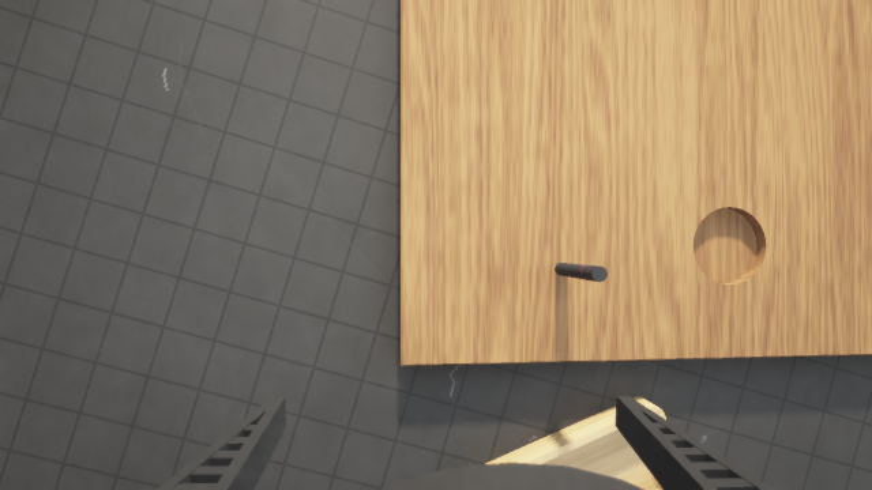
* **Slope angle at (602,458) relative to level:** 0 degrees
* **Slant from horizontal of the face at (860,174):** 0 degrees
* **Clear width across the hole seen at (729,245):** 2.7 centimetres
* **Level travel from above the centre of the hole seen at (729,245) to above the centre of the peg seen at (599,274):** 6.1 centimetres
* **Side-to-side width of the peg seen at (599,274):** 0.4 centimetres
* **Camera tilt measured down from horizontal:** 85 degrees
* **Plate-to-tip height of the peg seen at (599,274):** 3.0 centimetres
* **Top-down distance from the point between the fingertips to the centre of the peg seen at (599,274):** 5.5 centimetres
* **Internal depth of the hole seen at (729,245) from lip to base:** 0.4 centimetres
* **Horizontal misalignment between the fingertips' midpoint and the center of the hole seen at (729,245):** 11.0 centimetres
